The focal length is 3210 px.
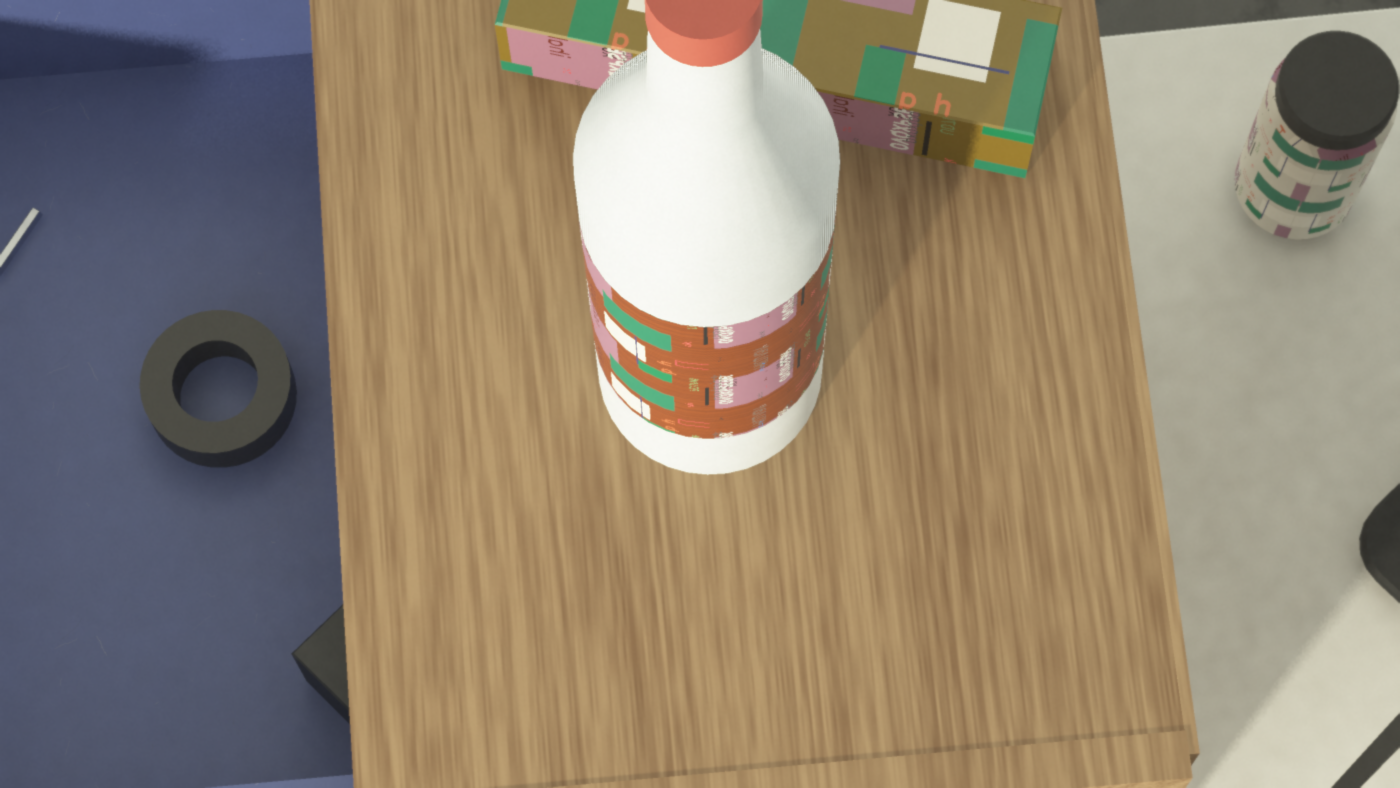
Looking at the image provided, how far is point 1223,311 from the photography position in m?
1.618

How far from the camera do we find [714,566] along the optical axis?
106.9cm

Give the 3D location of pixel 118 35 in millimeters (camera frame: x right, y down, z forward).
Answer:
(-222, -137, 1225)

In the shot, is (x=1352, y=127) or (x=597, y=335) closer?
(x=597, y=335)

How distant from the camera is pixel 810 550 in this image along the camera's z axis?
3.513ft

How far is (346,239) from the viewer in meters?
1.107

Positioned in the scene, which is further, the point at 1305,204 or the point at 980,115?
the point at 1305,204

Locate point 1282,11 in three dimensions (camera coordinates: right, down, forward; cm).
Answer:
(47.8, -31.4, 263.6)

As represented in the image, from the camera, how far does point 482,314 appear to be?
3.602 feet

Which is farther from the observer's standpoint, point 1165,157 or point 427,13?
point 1165,157

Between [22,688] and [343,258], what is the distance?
0.212 meters

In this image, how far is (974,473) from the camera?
3.539ft

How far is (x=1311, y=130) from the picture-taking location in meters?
1.508

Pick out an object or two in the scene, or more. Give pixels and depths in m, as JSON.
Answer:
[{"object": "box", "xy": [854, 58], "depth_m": 1.084}, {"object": "bottle", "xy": [707, 238], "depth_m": 0.889}]

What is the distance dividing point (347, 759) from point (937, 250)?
28.6 centimetres

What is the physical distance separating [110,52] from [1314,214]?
639mm

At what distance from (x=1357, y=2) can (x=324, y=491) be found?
5.349ft

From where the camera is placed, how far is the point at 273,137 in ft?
4.084
